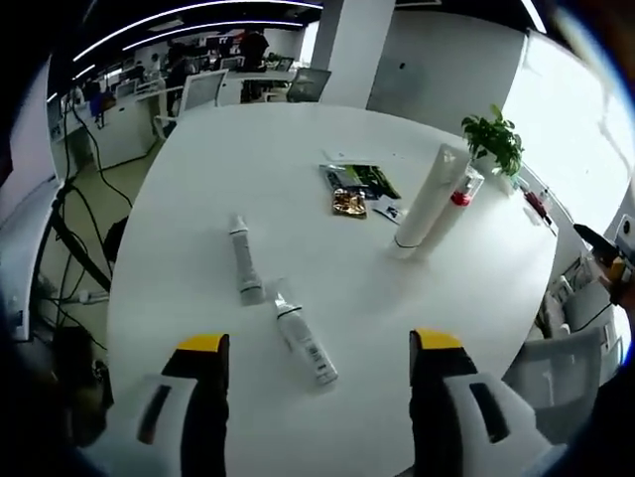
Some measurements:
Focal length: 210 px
measured depth of the point at <477, 130>: 70.9 cm
depth at the point at <309, 198>: 36.8 cm
depth at the point at <241, 124>: 57.3 cm
